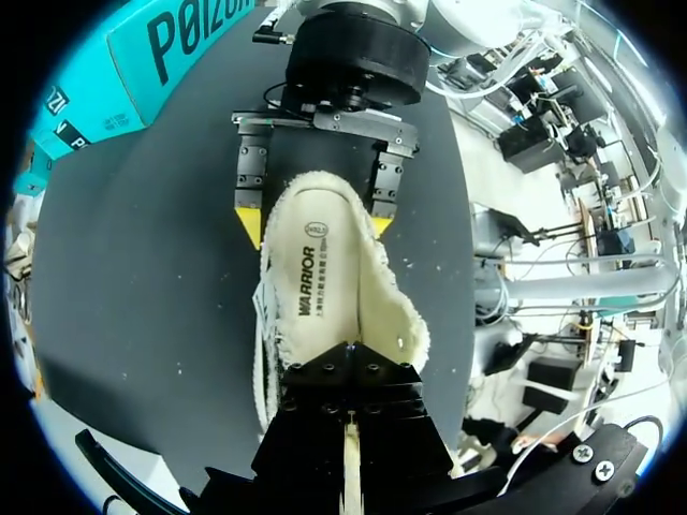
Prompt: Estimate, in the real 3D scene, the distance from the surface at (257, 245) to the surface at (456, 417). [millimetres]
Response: 324

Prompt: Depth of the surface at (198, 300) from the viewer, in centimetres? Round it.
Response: 15

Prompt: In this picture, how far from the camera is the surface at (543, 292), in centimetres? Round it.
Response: 62

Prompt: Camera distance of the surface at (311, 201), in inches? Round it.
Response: 6

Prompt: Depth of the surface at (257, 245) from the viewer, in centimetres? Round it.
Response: 15

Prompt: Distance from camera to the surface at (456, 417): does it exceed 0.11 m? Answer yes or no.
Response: Yes

